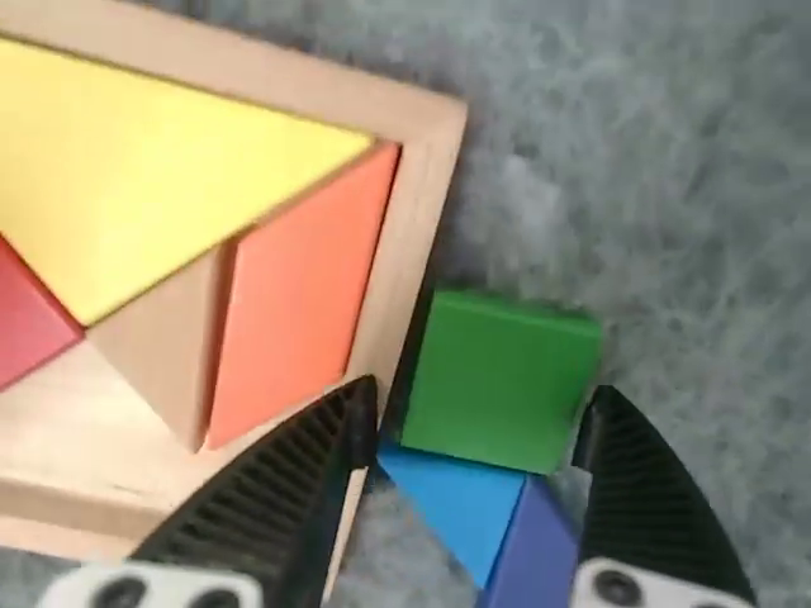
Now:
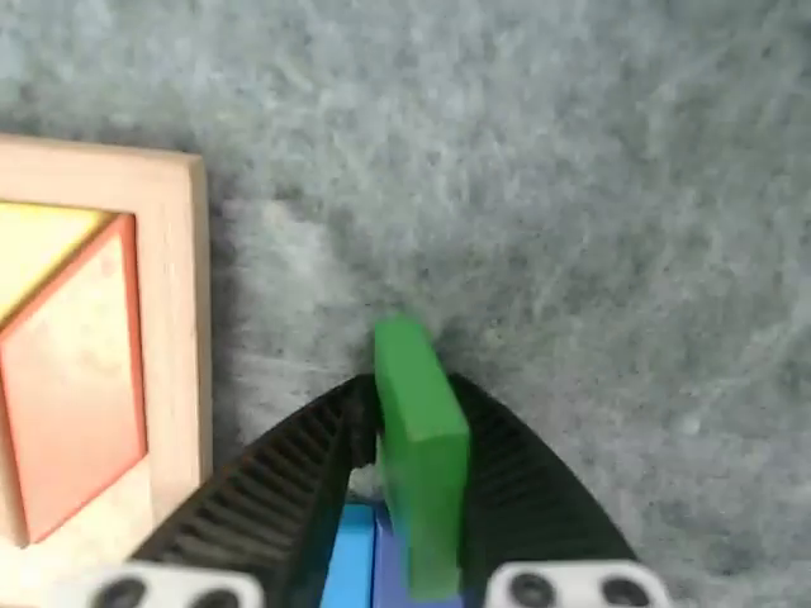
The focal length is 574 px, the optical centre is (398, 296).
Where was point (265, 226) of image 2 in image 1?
[499, 178]
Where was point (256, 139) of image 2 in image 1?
[510, 93]
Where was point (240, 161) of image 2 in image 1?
[489, 111]
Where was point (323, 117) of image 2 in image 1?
[581, 83]
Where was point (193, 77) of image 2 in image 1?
[473, 28]
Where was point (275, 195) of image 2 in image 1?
[514, 151]
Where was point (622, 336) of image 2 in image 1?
[784, 330]
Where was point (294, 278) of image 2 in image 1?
[512, 230]
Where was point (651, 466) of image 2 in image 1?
[773, 453]
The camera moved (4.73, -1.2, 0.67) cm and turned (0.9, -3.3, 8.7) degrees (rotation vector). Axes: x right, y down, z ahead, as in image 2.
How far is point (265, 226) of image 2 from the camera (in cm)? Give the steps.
Match in image 1: (499, 178)
Lens distortion: small
With the camera's turn undone = (499, 178) rotated by (-0.9, 3.3, -8.7) degrees = (514, 170)
Shift in x = 514 - 265 = 249 px
Pixels from centre = 514 - 398 = 116 px
Depth = (focal length * move right - pixels from centre * move ahead) / shift = (574 * 4.73 - 116 * 0.67) / 249 = (2715.02 - 77.72) / 249 = 2637.3 / 249 = 10.6 cm
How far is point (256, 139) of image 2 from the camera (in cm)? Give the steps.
Match in image 1: (510, 93)
Lens distortion: small
With the camera's turn undone = (510, 93) rotated by (-0.9, 3.3, -8.7) degrees = (512, 84)
Shift in x = 512 - 256 = 256 px
Pixels from centre = 512 - 398 = 114 px
Depth = (focal length * move right - pixels from centre * move ahead) / shift = (574 * 4.73 - 114 * 0.67) / 256 = (2715.02 - 76.38) / 256 = 2638.64 / 256 = 10.3 cm
